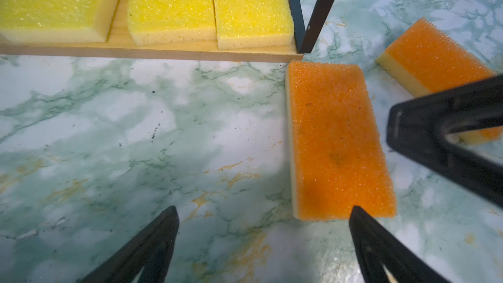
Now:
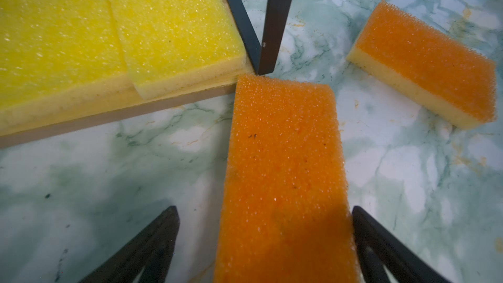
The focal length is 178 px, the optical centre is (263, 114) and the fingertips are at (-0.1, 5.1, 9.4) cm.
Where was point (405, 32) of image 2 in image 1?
[435, 49]
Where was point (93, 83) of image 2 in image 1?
[194, 29]
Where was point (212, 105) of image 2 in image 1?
[260, 67]
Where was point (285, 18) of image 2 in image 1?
[328, 10]
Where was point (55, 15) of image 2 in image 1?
out of view
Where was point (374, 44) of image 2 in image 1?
[402, 51]
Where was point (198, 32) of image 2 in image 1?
[265, 11]
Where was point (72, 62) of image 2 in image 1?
[186, 13]
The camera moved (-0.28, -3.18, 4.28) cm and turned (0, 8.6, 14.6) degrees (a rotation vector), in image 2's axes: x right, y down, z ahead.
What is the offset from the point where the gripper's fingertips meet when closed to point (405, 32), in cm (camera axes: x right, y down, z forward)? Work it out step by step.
Match in image 1: (435, 49)
Lens distortion: small
With the camera's turn undone = (435, 49) rotated by (0, -8.6, -14.6) degrees = (371, 23)
Shift in x = 371 − 405 = -34 px
Pixels from centre = 371 − 263 = 108 px
Depth = (focal length × move right − pixels from centre × move ahead) / shift = (178 × (-0.28) − 108 × 4.28) / (-34) = (-49.84 − 462.24) / (-34) = -512.08 / (-34) = 15.1 cm
Right of the camera ≈ 12.1 cm
Down from the camera ≈ -6.4 cm
From the fingertips = (right, down, depth) − fingertips = (12.1, -6.4, 15.1) − (-0.1, 5.1, 9.4) = (12.2, -11.5, 5.7) cm
Between the fingers? no
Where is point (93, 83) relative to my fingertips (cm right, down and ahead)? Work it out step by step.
Match in image 1: (194, 29)
Lens distortion: small
With the camera's turn undone = (194, 29) rotated by (0, -8.6, -14.6) degrees = (140, 47)
Shift in x = 140 − 93 = 47 px
Pixels from centre = 140 − 263 = -123 px
Depth = (focal length × move right − pixels from centre × move ahead) / shift = (178 × (-0.28) − (-123) × 4.28) / 47 = (-49.84 − (-526.44)) / 47 = 476.6 / 47 = 10.1 cm
Right of the camera ≈ -9.7 cm
Down from the camera ≈ -1.6 cm
From the fingertips = (right, down, depth) − fingertips = (-9.7, -1.6, 10.1) − (-0.1, 5.1, 9.4) = (-9.6, -6.7, 0.7) cm
Between the fingers? no
